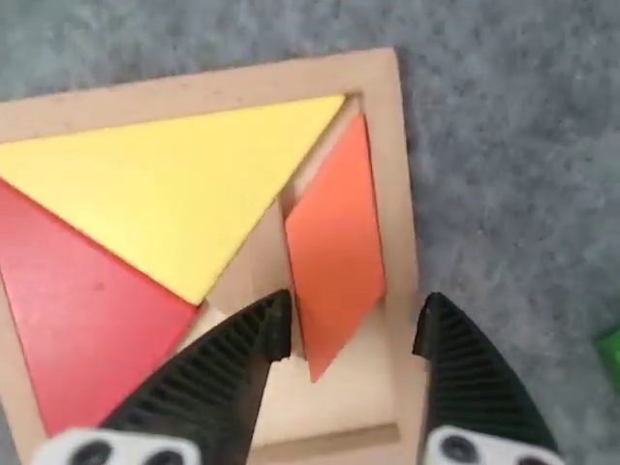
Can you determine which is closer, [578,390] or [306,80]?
[306,80]

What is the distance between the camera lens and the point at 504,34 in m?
0.12

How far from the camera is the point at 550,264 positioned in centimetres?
13.5

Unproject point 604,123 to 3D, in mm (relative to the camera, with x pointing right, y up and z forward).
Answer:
(83, 32, 128)

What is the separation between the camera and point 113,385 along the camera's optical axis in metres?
0.12

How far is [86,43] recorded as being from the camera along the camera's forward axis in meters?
0.12

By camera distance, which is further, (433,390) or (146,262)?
(146,262)

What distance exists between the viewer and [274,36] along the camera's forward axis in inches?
4.64

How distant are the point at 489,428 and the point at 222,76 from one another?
99 millimetres

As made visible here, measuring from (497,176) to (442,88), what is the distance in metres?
0.03

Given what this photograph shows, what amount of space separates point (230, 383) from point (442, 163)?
83 mm

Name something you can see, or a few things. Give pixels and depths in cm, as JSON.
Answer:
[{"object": "big yellow triangle", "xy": [185, 185], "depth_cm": 11.5}, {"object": "square wooden tray", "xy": [195, 86], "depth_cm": 11.1}, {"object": "big red triangle", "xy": [78, 321], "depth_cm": 11.9}]

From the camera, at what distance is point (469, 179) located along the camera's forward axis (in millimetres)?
128

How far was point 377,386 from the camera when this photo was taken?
138mm

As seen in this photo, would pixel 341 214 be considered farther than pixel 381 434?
No

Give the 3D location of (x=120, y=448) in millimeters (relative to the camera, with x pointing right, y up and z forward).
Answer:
(-32, -35, 71)

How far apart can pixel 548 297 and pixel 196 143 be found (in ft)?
0.38

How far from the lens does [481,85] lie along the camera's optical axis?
0.406 ft
